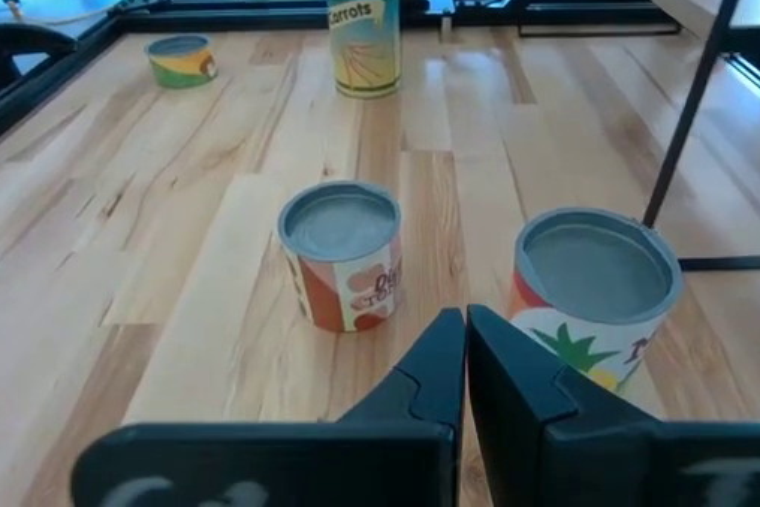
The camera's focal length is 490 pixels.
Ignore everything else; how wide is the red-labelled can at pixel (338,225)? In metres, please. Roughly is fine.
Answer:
0.06 m
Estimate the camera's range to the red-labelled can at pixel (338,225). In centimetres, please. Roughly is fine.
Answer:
26 cm
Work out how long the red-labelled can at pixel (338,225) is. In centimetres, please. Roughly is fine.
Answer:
8 cm
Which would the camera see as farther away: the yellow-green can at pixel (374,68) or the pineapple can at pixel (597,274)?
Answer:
the yellow-green can
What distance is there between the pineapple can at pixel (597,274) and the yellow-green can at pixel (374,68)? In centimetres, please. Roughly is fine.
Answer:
34 cm
